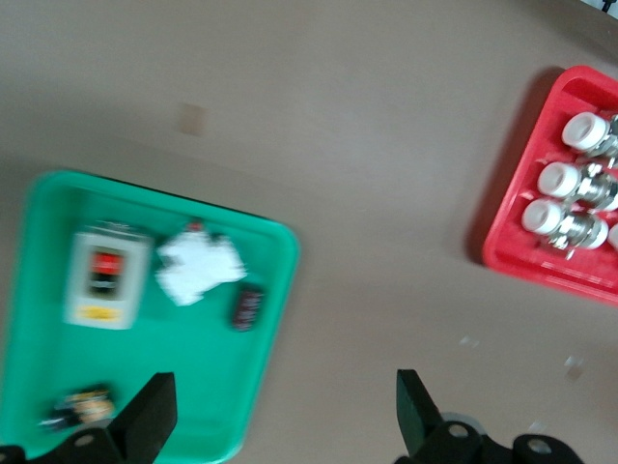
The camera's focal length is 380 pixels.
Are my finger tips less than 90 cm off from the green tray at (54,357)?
yes

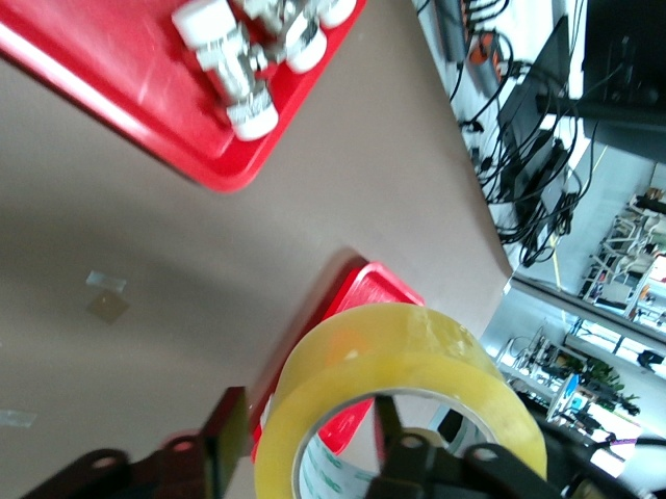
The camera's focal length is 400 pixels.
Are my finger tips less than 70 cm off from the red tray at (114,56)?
yes

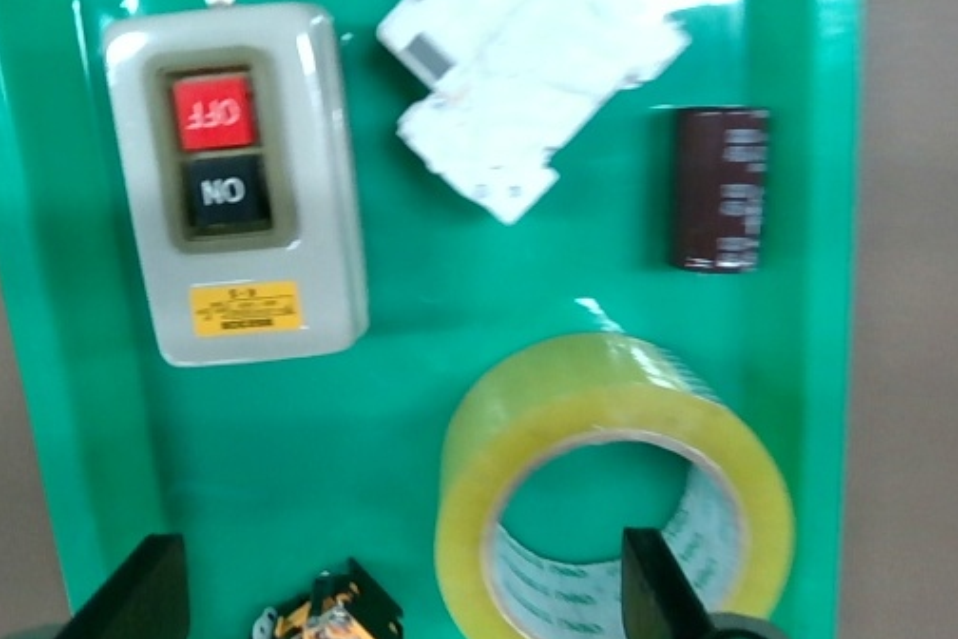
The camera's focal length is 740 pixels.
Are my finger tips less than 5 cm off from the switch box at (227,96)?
no

